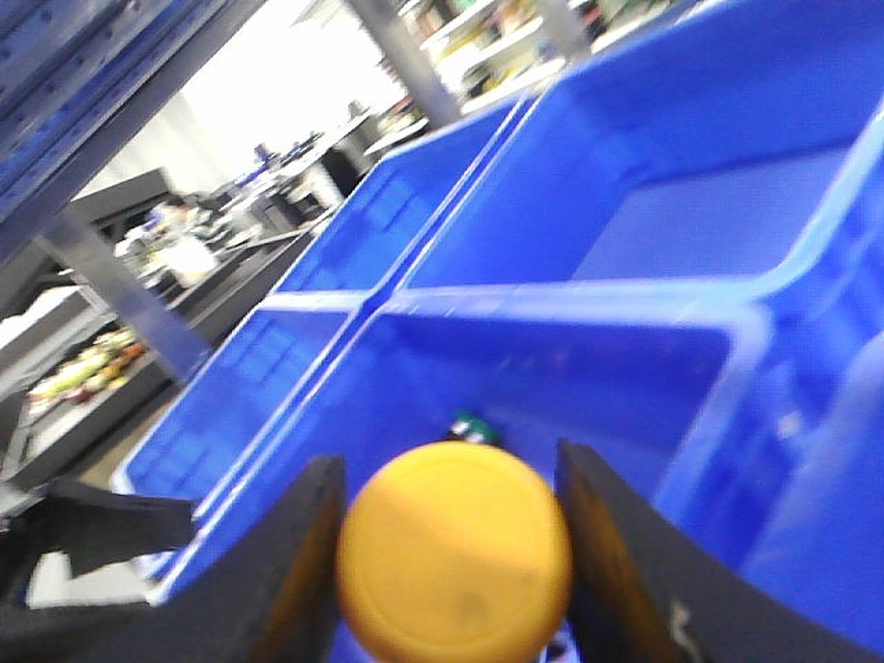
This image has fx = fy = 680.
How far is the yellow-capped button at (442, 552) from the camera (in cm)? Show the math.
True size ≈ 3.4 cm
Opposite edges: (337, 552), (569, 552)
Size in pixels = 569 - 337 = 232 px
Depth = focal length · true size / size in pixels = 680 · 3.4 / 232 = 10.0 cm
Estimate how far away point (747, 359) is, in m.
0.30
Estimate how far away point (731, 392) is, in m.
0.29
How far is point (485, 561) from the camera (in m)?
0.10
